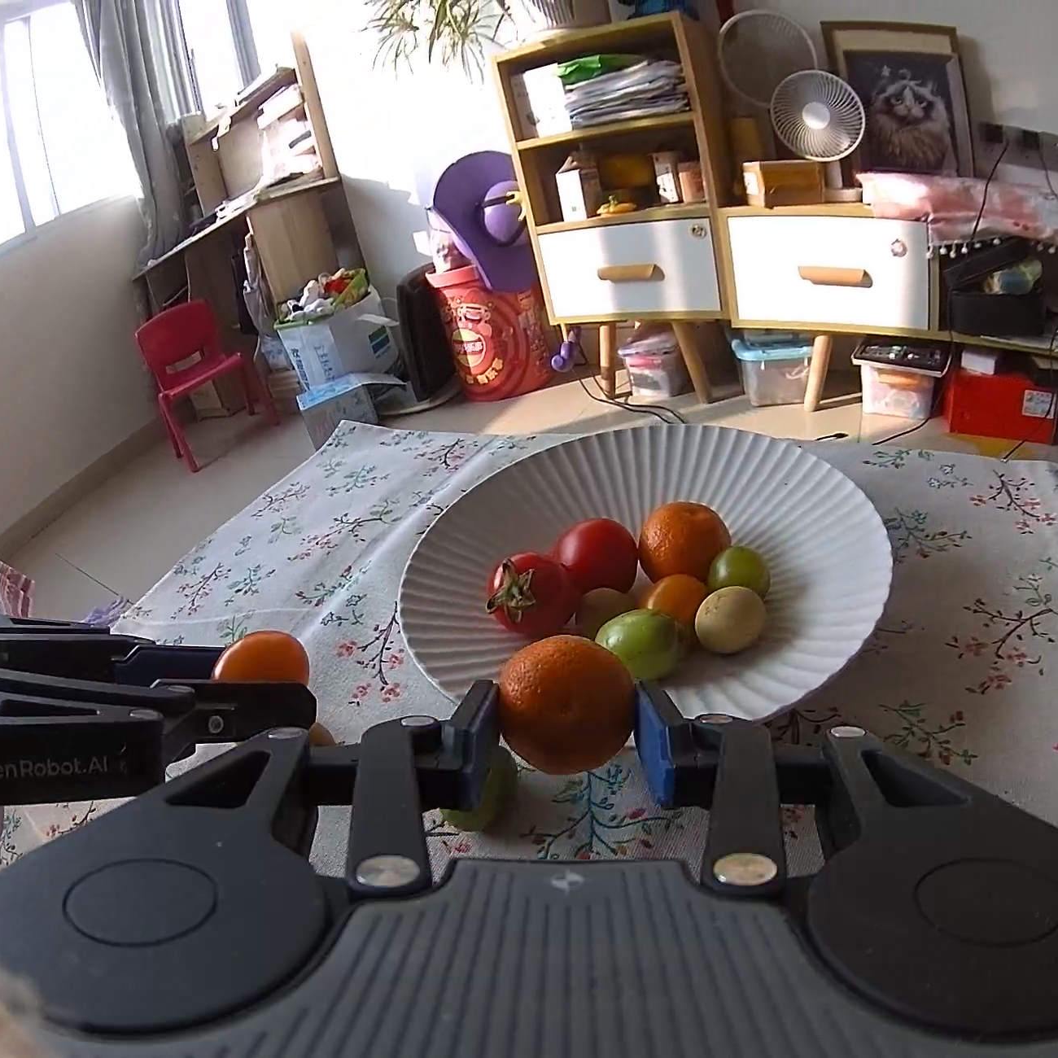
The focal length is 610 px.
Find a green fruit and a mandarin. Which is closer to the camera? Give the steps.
Green fruit: at (644, 640), depth ≈ 20.3 cm
Mandarin: at (562, 692), depth ≈ 12.9 cm
Compare the depths: 12.9 < 20.3
Closer: mandarin
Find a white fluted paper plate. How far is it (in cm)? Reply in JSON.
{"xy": [820, 538], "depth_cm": 24.7}
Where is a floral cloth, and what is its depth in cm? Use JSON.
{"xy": [1042, 652], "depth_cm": 19.0}
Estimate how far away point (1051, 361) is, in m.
0.746
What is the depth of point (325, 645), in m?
0.296
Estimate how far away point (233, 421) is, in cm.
191.0
